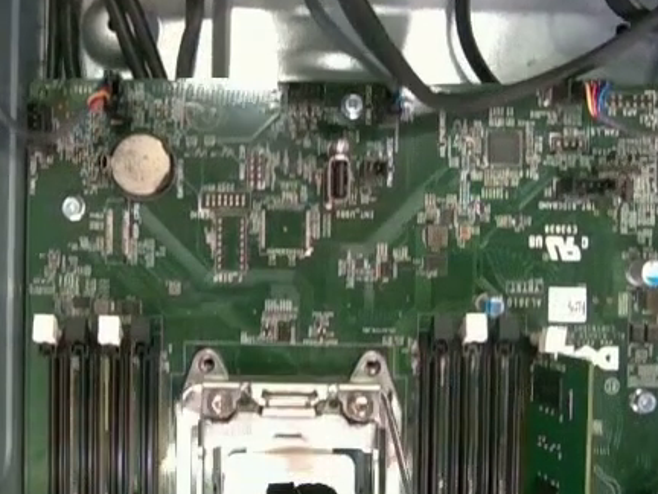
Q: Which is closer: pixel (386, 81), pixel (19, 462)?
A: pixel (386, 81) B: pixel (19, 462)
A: B
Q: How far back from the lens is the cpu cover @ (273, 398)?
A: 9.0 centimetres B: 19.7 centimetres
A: B
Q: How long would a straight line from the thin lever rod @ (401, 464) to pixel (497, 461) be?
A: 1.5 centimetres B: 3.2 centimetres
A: B
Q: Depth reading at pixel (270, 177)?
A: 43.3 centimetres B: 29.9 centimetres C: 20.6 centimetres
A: C
